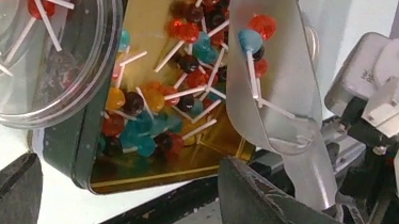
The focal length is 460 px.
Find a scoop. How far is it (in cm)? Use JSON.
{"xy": [272, 66], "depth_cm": 26.5}
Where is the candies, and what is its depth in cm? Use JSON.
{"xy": [180, 23], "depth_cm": 32.3}
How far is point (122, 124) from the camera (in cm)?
29.9
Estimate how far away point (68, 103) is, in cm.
20.9
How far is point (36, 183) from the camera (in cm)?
14.1
